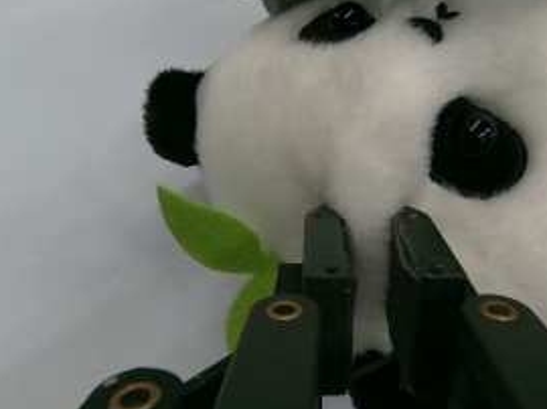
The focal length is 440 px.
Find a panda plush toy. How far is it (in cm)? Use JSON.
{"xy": [527, 104], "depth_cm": 11.0}
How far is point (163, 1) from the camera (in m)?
0.239
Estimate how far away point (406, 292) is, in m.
0.080
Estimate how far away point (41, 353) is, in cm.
13.6
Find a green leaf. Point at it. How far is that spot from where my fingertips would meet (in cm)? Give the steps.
Where the fingertips would meet: pixel (363, 248), depth ≈ 11.4 cm
Green leaf: pixel (213, 235), depth ≈ 13.4 cm
Ahead = object depth − fingertip depth = 13.4 − 11.4 = 2.0 cm
Right of the fingertips ≈ -4.4 cm
Down from the fingertips ≈ -0.2 cm
Straight-line distance = √(ahead² + right² + down²) = √(2.0² + (-4.4)² + (-0.2)²) = 4.8 cm
